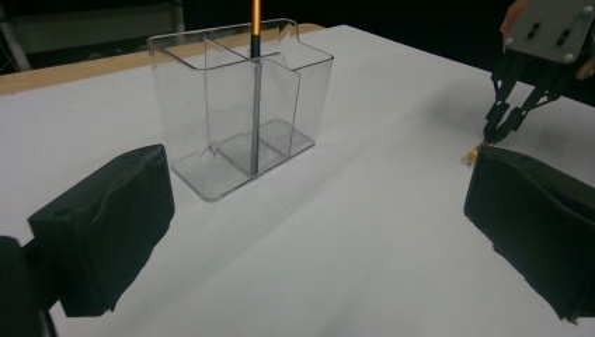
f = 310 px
Q1. Under 26 centimetres from the camera, the spot at pixel x=526, y=306?
A1. Yep

Q2. Hey, which is nearer the camera, the spot at pixel x=462, y=155 or the spot at pixel x=257, y=254? Answer in a sentence.
A2. Looking at the spot at pixel x=462, y=155 and the spot at pixel x=257, y=254, what sits nearer the lens is the spot at pixel x=257, y=254.

Q3. Please compare the spot at pixel x=462, y=281 and the spot at pixel x=23, y=62 and say which is nearer to the camera. Answer in a sentence.
A3. Of the spot at pixel x=462, y=281 and the spot at pixel x=23, y=62, the camera is closer to the spot at pixel x=462, y=281.

Q4. Is the spot at pixel x=340, y=56 further back in the scene than the spot at pixel x=195, y=273?
A4. Yep

Q5. Estimate the real-world distance between the spot at pixel x=526, y=306 and the spot at pixel x=257, y=254. No need to be exact. Answer in a sentence.
A5. Taking depth into account, the spot at pixel x=526, y=306 and the spot at pixel x=257, y=254 are 17 centimetres apart.

